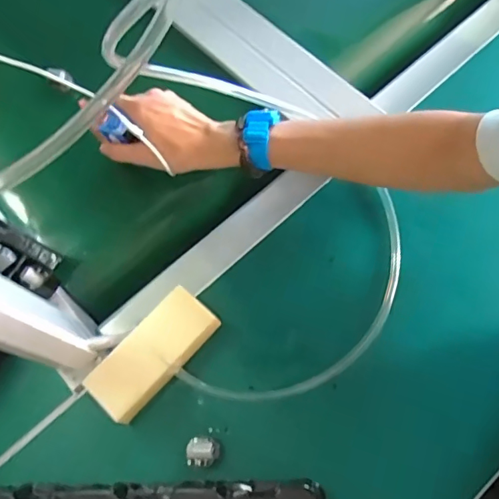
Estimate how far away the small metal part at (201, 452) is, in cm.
42.6
